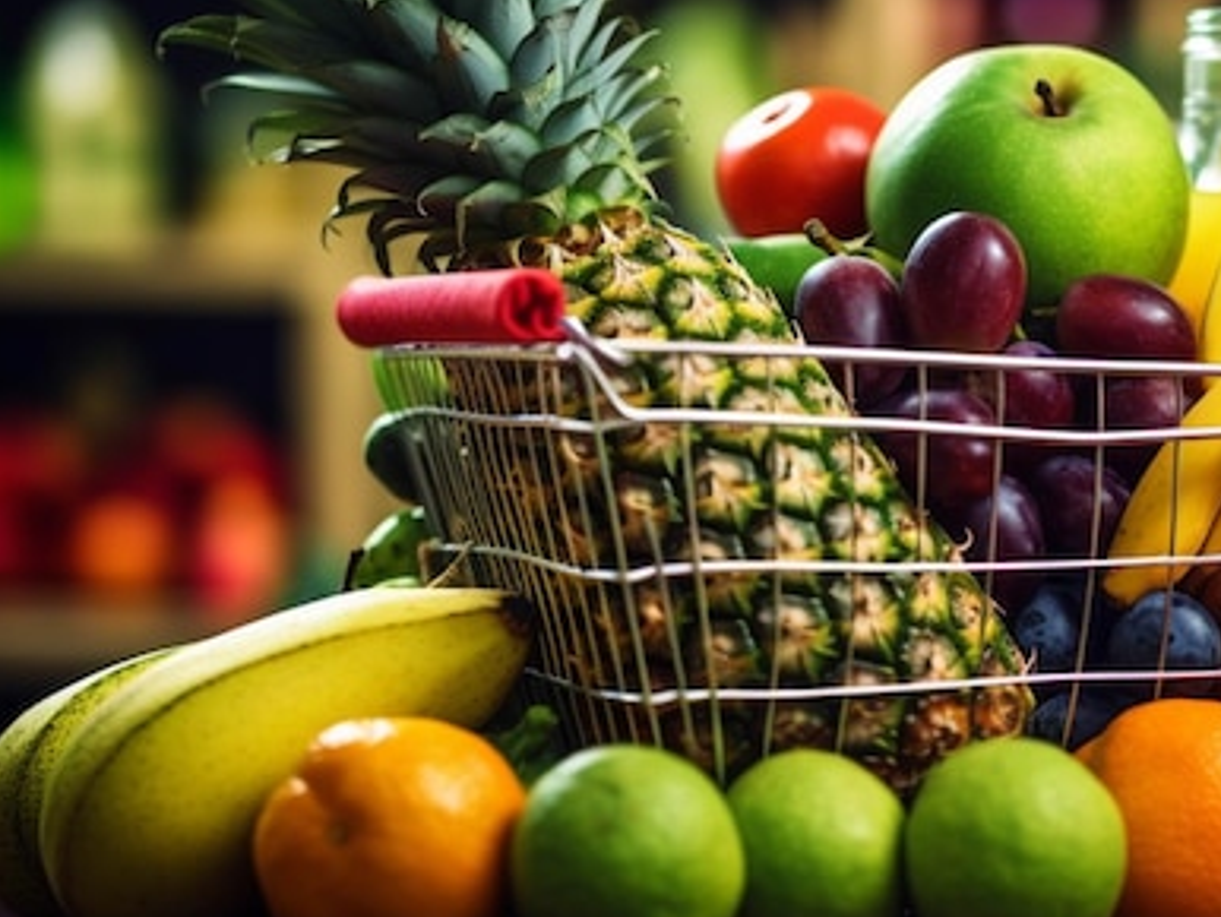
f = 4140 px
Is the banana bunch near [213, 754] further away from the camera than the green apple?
no

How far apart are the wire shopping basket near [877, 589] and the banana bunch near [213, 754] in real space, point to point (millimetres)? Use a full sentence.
The Euclidean distance from the wire shopping basket near [877, 589] to the banana bunch near [213, 754] measures 173 mm.

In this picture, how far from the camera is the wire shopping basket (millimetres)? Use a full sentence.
The depth of the wire shopping basket is 1064 mm.

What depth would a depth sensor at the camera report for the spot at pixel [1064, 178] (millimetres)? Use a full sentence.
The camera is separated from the spot at pixel [1064, 178] by 1204 mm.

